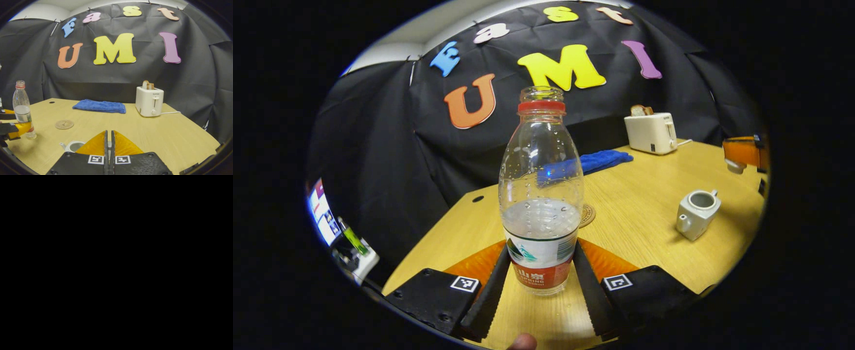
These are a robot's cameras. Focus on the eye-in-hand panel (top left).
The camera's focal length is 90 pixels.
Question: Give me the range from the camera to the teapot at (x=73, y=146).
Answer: About 15.2 cm from the camera.

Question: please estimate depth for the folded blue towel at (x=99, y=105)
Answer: 59.1 cm or so.

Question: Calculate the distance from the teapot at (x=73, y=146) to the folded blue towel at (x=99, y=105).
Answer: That's roughly 43.9 cm.

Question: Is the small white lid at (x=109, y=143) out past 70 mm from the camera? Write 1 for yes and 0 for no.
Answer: 1

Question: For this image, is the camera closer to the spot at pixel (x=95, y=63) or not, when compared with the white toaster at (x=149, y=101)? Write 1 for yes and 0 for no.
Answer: 0

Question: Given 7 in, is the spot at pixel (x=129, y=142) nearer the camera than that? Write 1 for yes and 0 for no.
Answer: 1

